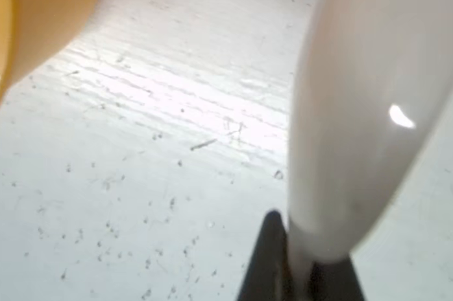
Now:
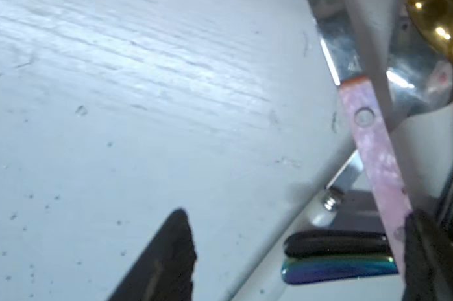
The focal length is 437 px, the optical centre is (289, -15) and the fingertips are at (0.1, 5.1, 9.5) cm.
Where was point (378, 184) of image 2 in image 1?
out of view
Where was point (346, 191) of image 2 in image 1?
out of view
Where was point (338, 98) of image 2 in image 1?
out of view
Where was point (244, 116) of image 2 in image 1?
[426, 186]
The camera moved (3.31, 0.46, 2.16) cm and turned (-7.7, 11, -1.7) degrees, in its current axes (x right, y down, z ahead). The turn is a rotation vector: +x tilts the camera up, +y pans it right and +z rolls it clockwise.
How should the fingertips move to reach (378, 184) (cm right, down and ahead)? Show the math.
Match in image 1: out of view, so can't triangulate
Depth ≈ 14.8 cm
Right of the camera ≈ 3.0 cm
Down from the camera ≈ 6.3 cm
Offset = (right, down, depth) - fingertips = (3.0, 6.3, 14.8) - (0.1, 5.1, 9.5) = (2.9, 1.2, 5.3) cm
Between the fingers? no
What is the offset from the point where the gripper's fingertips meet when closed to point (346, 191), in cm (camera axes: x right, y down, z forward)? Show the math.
Match in image 1: out of view, so can't triangulate
Depth ≈ 16.3 cm
Right of the camera ≈ 2.1 cm
Down from the camera ≈ 7.2 cm
Offset = (right, down, depth) - fingertips = (2.1, 7.2, 16.3) - (0.1, 5.1, 9.5) = (2.0, 2.1, 6.8) cm
Between the fingers? no
